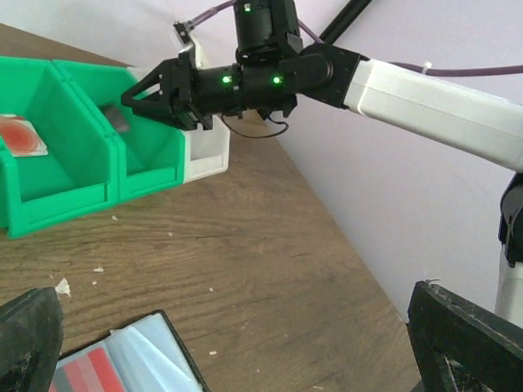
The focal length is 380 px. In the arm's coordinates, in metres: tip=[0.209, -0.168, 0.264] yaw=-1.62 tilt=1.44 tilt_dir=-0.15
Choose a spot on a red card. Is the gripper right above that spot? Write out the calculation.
Red card: pixel (85, 376)
Spot straight below the gripper: below the picture
Gap right in the picture: about 0.032 m
Gap up in the picture: about 0.094 m
Picture right, in the arm's axes = (cos(yaw), sin(yaw)) = (cos(-1.62), sin(-1.62)) = (-0.049, -0.999)
Picture up, in the arm's axes = (-sin(yaw), cos(yaw)) = (0.999, -0.049)
Move = gap right * picture right + gap up * picture up = 0.032 * (-0.049, -0.999) + 0.094 * (0.999, -0.049) = (0.092, -0.037) m
New position = tip + move = (0.209, -0.168) + (0.092, -0.037) = (0.301, -0.205) m
Distance to move = sqrt(0.092^2 + (-0.037)^2) = 0.099 m
Lined up (within 0.02 m)? 0.099 >= 0.02, so no
